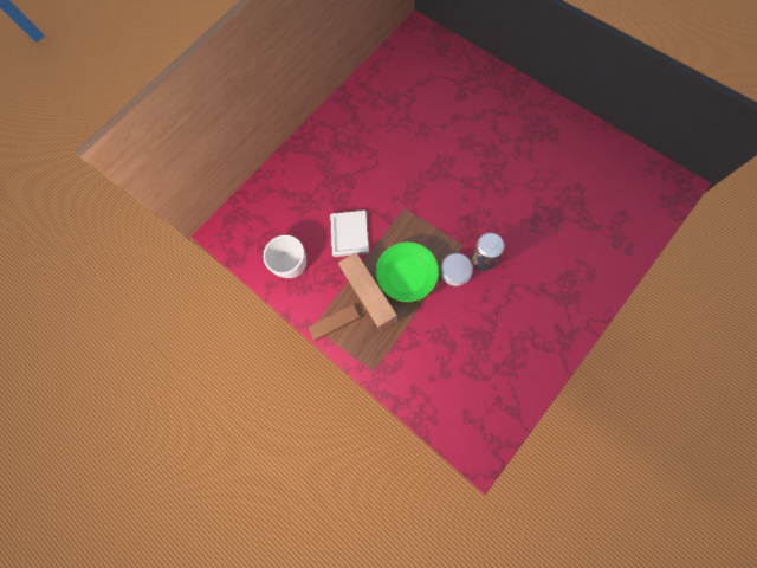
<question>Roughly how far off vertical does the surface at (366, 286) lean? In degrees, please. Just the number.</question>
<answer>90</answer>
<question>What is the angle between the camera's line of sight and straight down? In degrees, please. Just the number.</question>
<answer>17</answer>
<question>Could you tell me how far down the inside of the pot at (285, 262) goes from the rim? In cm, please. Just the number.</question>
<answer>8.2</answer>
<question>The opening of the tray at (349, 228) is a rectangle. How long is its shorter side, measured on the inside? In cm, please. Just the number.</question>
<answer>8.7</answer>
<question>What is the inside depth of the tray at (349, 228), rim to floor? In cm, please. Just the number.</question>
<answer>1.1</answer>
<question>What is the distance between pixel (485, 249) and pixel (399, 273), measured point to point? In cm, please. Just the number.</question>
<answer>24.7</answer>
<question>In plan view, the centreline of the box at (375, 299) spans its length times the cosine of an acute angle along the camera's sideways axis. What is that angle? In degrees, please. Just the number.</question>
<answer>58</answer>
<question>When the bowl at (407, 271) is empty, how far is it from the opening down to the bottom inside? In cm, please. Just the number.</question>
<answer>4.3</answer>
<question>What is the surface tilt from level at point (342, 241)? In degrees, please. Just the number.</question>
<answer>0</answer>
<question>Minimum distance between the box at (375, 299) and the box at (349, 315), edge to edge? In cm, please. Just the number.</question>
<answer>2.3</answer>
